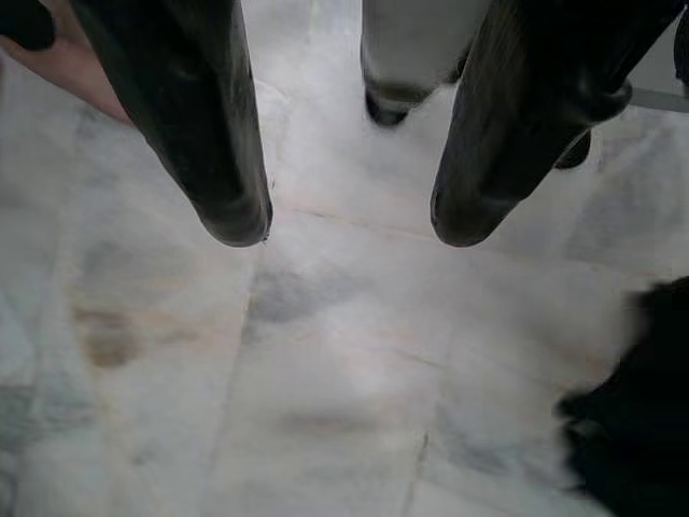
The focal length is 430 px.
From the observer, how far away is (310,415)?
674mm

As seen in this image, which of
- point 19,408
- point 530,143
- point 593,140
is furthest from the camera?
point 19,408

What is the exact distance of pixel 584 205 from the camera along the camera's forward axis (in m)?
0.62

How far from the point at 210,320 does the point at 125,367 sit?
6.50 inches

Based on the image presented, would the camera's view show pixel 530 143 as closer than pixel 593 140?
Yes

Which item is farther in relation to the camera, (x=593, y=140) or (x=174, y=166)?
(x=593, y=140)

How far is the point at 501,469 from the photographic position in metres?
0.66

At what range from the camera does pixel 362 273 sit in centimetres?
65.1

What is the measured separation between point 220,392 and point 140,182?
349mm

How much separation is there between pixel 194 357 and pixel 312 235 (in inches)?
10.61

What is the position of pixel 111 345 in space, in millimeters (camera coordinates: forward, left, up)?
(689, 373, -128)

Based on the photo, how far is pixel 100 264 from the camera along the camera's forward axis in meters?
0.68

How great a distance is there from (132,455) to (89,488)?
130mm

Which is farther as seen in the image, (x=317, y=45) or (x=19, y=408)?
(x=19, y=408)

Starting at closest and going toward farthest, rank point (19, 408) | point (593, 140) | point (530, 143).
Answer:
point (530, 143) → point (593, 140) → point (19, 408)

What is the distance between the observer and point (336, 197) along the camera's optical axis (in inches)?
25.37

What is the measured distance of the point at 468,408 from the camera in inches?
25.83

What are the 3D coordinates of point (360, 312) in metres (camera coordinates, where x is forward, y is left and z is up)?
(0.655, -0.025, -0.072)

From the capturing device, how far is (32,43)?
49.1cm

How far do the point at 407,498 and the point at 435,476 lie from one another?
0.186 ft

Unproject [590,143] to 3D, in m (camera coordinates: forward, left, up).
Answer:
(0.614, -0.355, 0.175)

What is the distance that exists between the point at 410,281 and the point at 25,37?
561mm

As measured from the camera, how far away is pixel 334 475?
679 mm
